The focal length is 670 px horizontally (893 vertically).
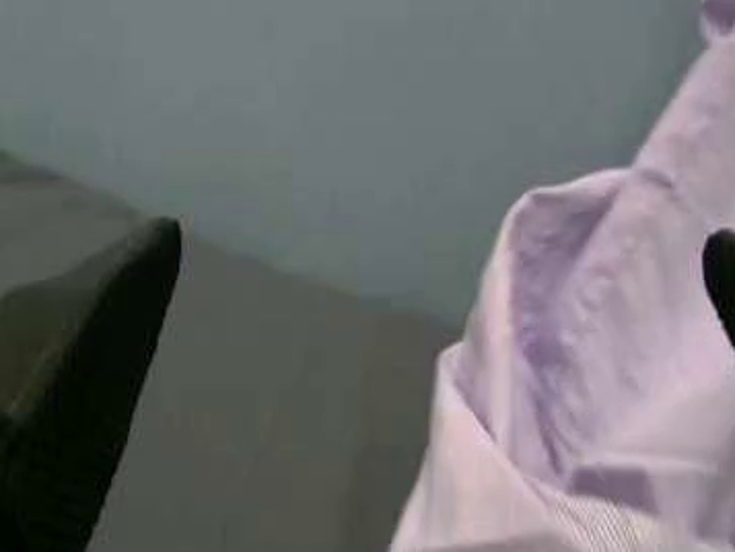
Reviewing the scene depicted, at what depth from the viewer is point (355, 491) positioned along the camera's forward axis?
1.634 ft

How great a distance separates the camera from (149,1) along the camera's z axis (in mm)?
721

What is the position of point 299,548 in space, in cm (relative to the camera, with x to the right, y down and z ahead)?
(-4.5, 13.4, 44.3)

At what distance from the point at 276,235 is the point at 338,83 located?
0.500ft

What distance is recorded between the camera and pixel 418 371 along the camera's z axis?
2.114 ft

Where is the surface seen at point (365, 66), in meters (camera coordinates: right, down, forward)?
(-0.002, -0.165, 0.699)

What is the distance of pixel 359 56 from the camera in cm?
69.7

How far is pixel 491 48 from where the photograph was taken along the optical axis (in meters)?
0.671

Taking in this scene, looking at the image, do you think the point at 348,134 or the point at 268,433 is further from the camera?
the point at 348,134

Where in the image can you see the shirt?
(721,373)

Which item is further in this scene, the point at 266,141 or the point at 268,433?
the point at 266,141

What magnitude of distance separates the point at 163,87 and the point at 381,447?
1.339 ft

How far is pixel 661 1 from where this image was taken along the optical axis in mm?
631

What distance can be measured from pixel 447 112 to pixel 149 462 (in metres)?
0.399

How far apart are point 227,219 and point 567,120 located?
38.6 centimetres

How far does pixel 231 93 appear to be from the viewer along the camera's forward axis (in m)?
0.734

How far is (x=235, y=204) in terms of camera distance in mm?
770
